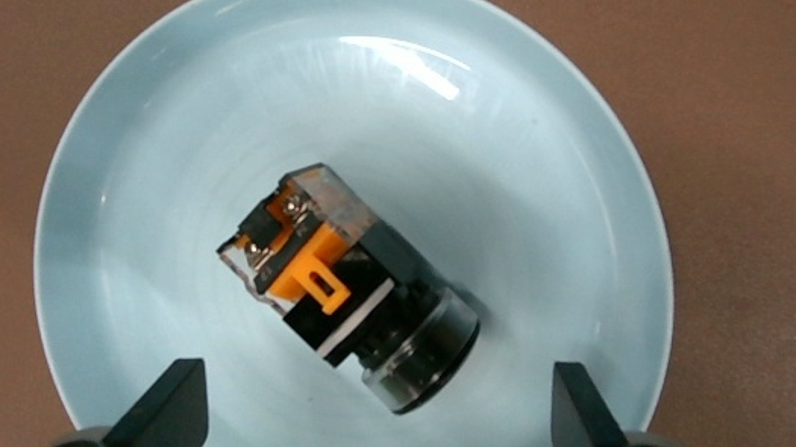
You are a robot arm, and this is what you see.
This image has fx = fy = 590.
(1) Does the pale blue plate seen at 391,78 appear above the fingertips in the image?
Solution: yes
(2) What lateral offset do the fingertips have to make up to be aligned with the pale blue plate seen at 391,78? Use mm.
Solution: 3 mm to the right
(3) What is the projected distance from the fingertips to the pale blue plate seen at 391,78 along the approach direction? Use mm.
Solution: 17 mm
